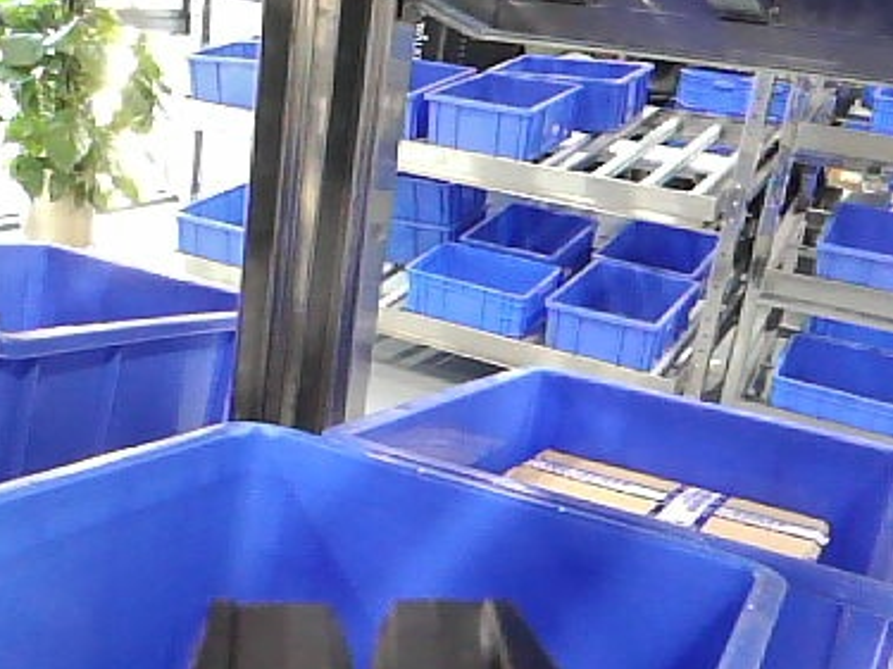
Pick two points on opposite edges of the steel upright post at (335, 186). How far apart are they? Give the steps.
Physical size ≈ 11.9 cm
Edges: (251, 179), (389, 191)
Size in the image = √((389 − 251)² + (191 − 179)²) = 139 px
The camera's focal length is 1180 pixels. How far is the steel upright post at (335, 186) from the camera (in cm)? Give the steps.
Distance from the camera = focal length × physical size / size in the image = 1180 × 11.9 / 139 = 101.0 cm
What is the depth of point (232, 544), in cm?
68.4
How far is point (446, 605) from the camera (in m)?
0.118
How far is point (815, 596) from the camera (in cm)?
61.4
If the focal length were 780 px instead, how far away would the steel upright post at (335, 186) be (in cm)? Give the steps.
Distance from the camera = focal length × physical size / size in the image = 780 × 11.9 / 139 = 66.8 cm
